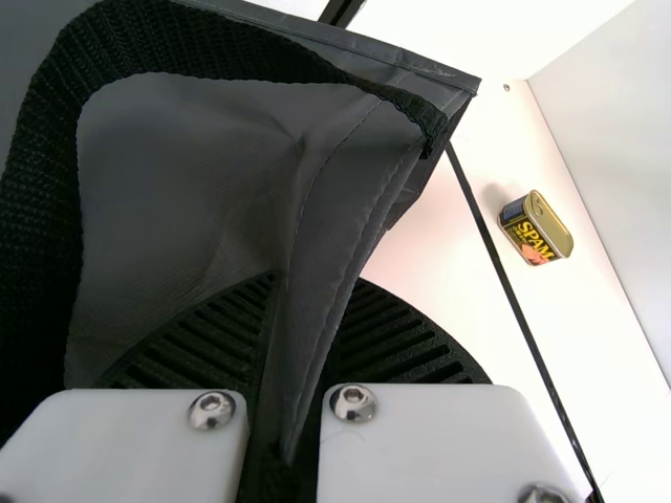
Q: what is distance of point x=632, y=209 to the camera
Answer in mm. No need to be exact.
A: 646 mm.
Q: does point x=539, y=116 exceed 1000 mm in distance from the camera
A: No.
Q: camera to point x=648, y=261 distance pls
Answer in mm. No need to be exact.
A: 647 mm.
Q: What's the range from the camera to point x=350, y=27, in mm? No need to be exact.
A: 438 mm.
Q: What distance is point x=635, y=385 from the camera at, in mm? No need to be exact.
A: 612 mm.
